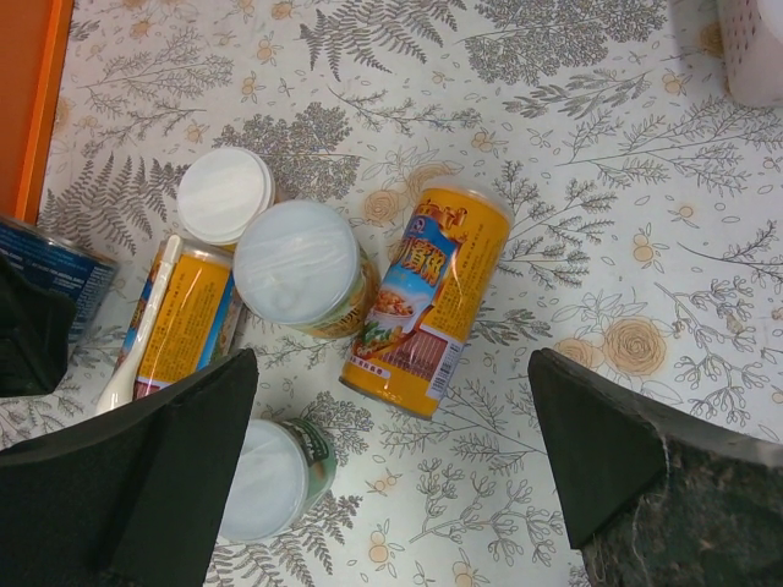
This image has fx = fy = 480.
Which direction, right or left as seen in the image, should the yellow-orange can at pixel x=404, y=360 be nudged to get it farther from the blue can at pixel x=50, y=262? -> right
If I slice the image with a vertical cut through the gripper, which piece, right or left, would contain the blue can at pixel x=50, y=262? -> left
